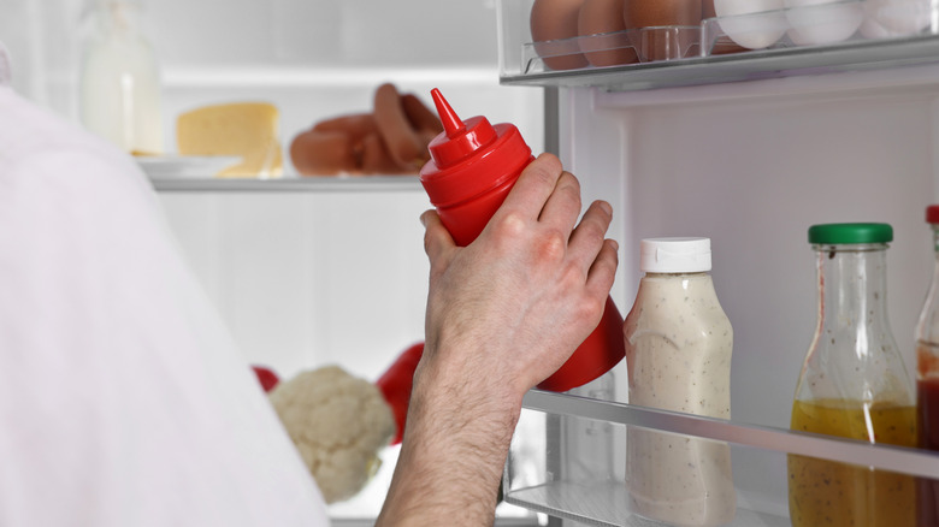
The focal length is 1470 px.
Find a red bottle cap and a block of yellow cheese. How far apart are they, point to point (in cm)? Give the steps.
Red bottle cap: pixel (470, 157), depth ≈ 80.1 cm
Block of yellow cheese: pixel (234, 136), depth ≈ 136.4 cm
Offset across the image ≈ 22.7 cm
Depth offset = 136.4 - 80.1 = 56.3 cm
Straight-line distance = √(offset across the image² + depth offset²) = √(22.7² + 56.3²) = 60.7 cm
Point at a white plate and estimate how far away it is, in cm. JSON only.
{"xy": [184, 165], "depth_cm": 130.0}
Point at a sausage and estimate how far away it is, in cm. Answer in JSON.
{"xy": [396, 128], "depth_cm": 130.6}
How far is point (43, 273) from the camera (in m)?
0.66
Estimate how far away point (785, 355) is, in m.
0.86
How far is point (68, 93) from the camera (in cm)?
143.9
